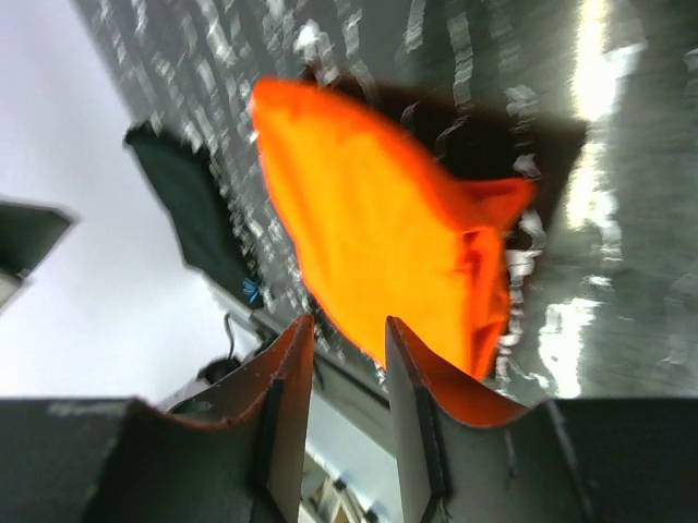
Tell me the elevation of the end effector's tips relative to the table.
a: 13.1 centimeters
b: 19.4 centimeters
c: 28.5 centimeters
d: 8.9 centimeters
a
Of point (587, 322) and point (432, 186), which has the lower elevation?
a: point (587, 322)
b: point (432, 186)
a
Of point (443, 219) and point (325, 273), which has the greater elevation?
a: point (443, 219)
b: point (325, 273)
a
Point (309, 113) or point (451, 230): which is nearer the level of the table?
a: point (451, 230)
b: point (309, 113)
b
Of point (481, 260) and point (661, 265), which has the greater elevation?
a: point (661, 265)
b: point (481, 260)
b
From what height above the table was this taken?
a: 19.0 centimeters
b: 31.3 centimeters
a
